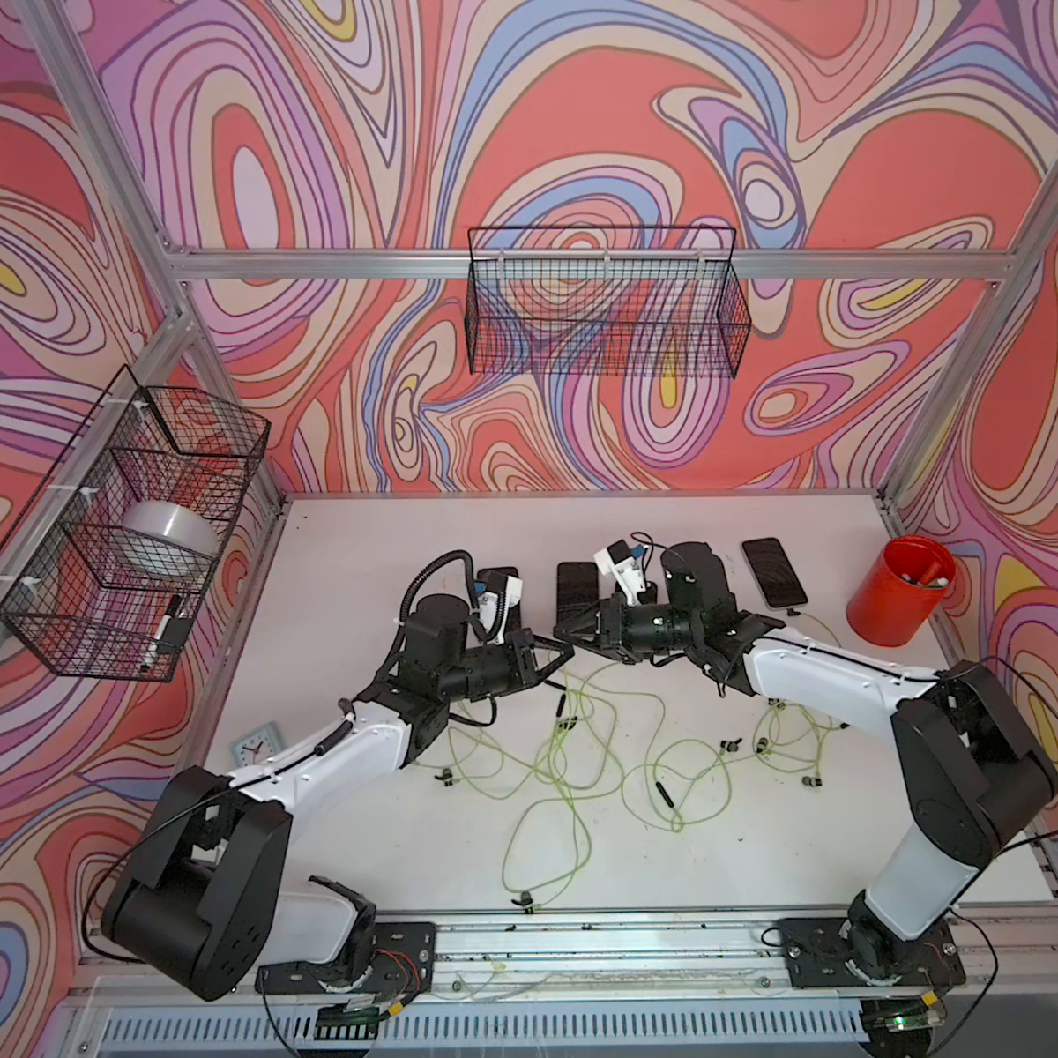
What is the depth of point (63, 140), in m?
0.74
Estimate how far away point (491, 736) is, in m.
0.92
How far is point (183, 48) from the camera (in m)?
0.73
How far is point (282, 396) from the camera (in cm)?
109.5
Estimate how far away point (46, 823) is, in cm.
71.3
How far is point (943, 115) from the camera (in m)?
0.80
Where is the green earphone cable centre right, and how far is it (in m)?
(653, 763), 0.899 m
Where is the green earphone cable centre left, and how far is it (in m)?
(540, 901), 0.795 m
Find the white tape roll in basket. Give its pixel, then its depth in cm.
(176, 523), 75.3 cm
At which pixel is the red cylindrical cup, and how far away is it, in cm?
(910, 577), 101.3 cm
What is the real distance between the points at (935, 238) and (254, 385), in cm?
105.8
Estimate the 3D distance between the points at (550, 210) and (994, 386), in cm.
72.5
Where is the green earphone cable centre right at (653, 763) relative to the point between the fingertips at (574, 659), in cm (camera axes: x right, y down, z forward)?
11.3, 15.8, 8.5
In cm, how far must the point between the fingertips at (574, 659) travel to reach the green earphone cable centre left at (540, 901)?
29.9
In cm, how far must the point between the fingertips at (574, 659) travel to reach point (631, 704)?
19.1
